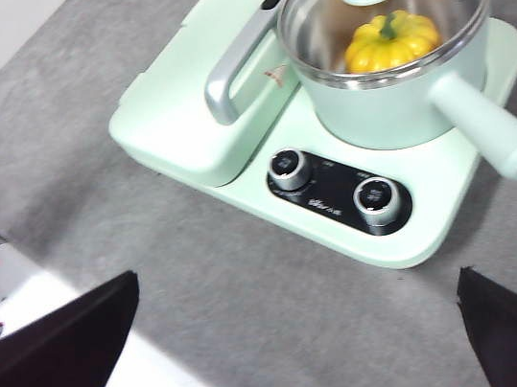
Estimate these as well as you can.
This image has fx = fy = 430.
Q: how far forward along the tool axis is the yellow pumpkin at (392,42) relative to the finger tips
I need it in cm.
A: 26.6 cm
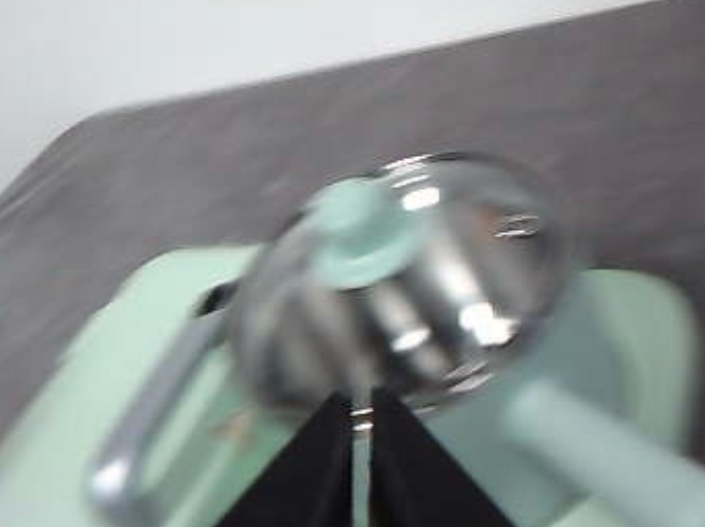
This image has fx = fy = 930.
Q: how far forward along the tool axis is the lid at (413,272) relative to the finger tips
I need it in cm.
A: 23.6 cm
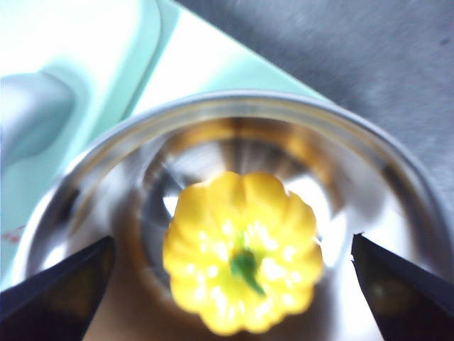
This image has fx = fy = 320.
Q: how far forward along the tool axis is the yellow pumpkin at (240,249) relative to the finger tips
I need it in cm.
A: 1.4 cm
